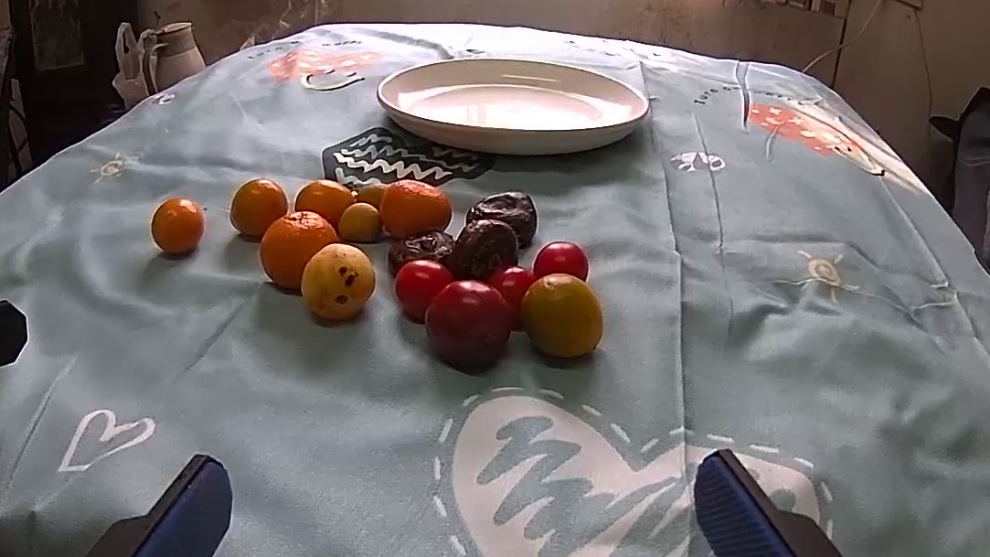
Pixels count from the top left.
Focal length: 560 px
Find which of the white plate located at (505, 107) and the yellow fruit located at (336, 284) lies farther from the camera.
The white plate is further away.
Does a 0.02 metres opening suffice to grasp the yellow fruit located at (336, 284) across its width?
No.
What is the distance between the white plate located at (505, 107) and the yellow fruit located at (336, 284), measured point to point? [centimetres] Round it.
roughly 34 centimetres
